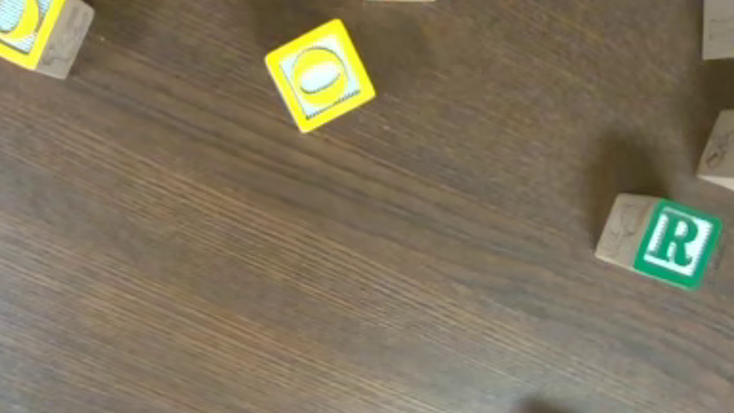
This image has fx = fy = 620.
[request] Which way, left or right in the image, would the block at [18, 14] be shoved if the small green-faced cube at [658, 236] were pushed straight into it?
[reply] Left
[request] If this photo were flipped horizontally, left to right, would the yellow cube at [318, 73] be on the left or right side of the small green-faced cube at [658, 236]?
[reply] Right
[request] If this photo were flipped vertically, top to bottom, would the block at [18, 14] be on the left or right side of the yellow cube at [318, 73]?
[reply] Left
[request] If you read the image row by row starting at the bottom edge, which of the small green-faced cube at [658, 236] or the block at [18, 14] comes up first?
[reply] The small green-faced cube
